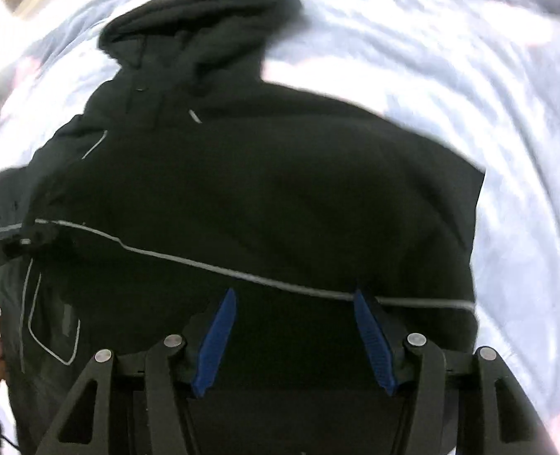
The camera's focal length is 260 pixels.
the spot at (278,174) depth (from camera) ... 16.7 centimeters
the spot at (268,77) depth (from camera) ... 23.5 centimeters
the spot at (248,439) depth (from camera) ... 12.3 centimeters
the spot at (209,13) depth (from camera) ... 22.4 centimeters
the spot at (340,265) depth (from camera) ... 14.9 centimeters
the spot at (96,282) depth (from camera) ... 18.3 centimeters
